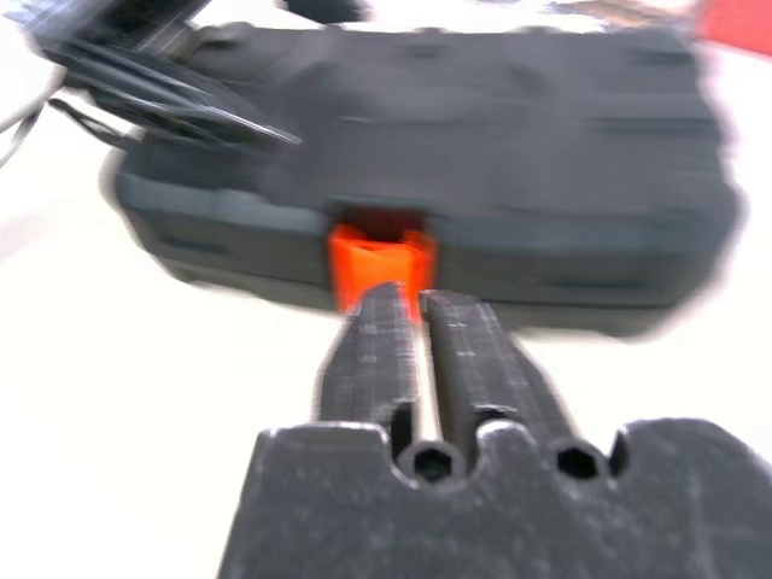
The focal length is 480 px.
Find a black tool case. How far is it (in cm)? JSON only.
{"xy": [553, 156], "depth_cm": 17.5}
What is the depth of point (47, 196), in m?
0.27
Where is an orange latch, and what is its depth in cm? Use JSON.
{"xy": [363, 264], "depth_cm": 17.1}
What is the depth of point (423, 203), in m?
0.17
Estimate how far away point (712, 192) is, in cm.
16.3
